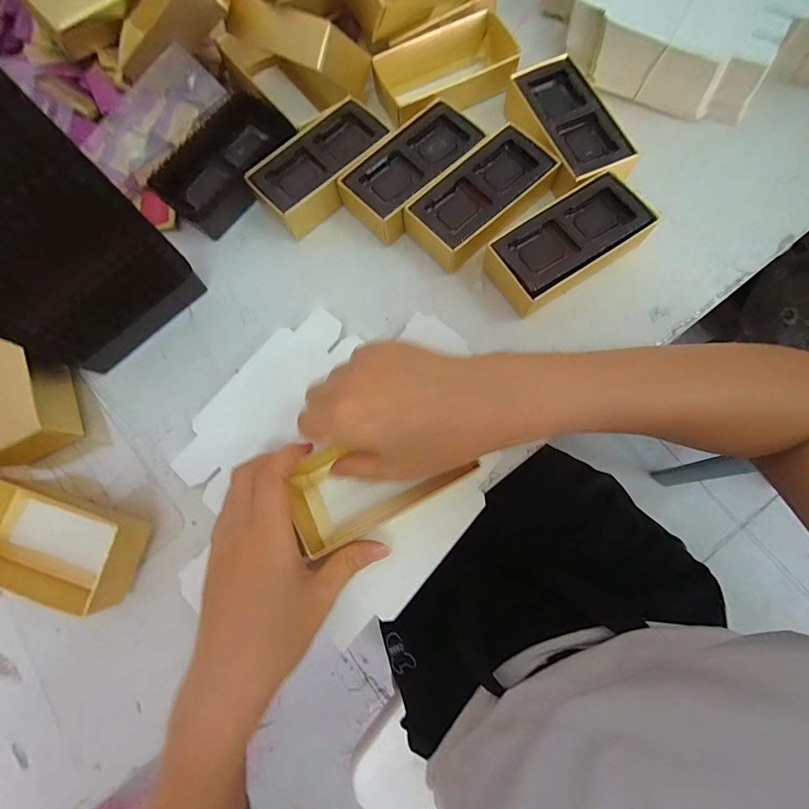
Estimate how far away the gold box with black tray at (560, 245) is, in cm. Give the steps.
Endpoints: (496, 288), (638, 196)
Real size ~ 12.8 cm
Size in pixels = sqrt((638 - 496)**2 + (288 - 196)**2) = 169 px
Focal length ~ 390 px
Distance from the camera = focal length * real size / size in pixels = 390 * 12.8 / 169 = 29.5 cm
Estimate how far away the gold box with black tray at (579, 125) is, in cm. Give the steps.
Endpoints: (548, 60), (624, 179)
Real size ~ 11.6 cm
Size in pixels = sqrt((624 - 548)**2 + (179 - 60)**2) = 141 px
Distance from the camera = focal length * real size / size in pixels = 390 * 11.6 / 141 = 32.1 cm
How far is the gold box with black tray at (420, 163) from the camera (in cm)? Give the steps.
Endpoints: (462, 114), (357, 219)
Real size ~ 12.1 cm
Size in pixels = sqrt((462 - 357)**2 + (219 - 114)**2) = 148 px
Distance from the camera = focal length * real size / size in pixels = 390 * 12.1 / 148 = 31.9 cm
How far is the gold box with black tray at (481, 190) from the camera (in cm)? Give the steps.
Endpoints: (422, 249), (540, 145)
Real size ~ 12.6 cm
Size in pixels = sqrt((540 - 422)**2 + (249 - 145)**2) = 157 px
Distance from the camera = focal length * real size / size in pixels = 390 * 12.6 / 157 = 31.3 cm
